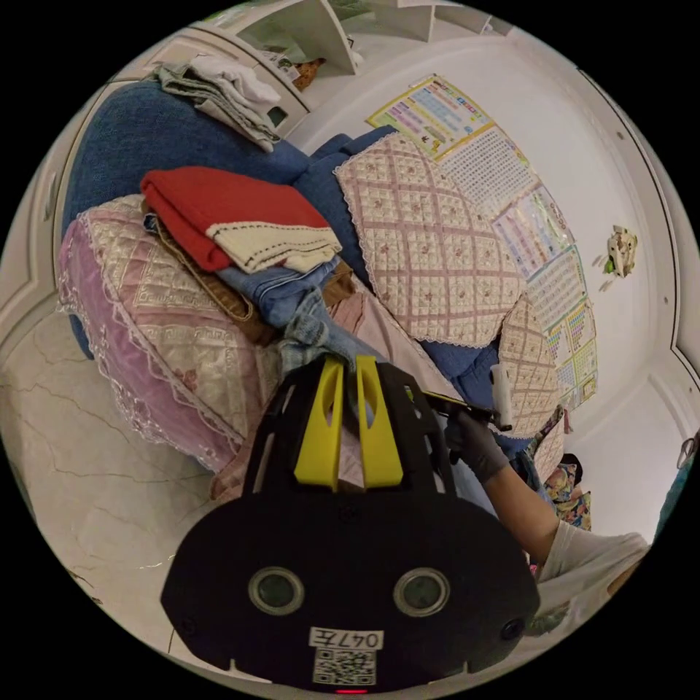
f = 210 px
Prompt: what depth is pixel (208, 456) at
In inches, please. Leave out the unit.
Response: 9.8

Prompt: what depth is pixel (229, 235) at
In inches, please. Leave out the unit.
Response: 9.1

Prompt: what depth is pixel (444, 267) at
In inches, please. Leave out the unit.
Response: 34.1

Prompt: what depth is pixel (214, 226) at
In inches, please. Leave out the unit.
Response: 8.4

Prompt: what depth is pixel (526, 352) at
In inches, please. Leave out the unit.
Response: 43.1

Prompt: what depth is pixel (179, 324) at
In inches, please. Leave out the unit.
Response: 9.7

